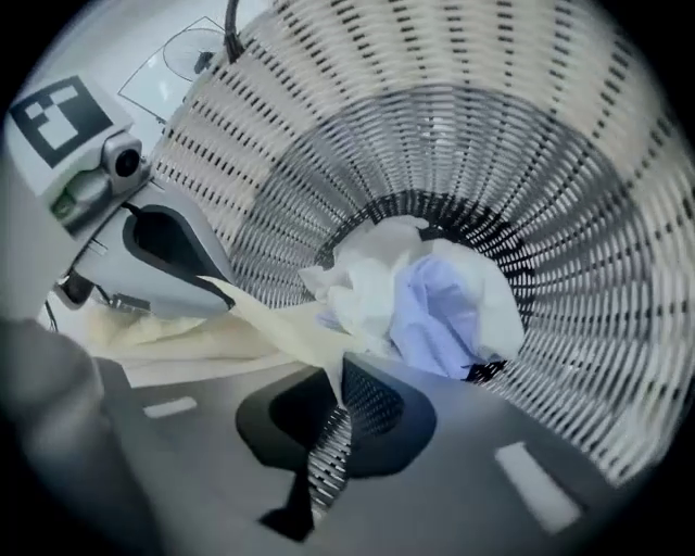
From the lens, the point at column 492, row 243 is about 20.5 cm away.
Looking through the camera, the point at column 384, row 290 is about 15.9 cm away.
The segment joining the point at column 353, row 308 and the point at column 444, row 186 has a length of 21.9 cm.
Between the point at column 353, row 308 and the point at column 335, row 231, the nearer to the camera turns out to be the point at column 353, row 308.
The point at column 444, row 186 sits 20.4 cm from the camera.
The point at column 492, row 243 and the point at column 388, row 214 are 18.6 cm apart.
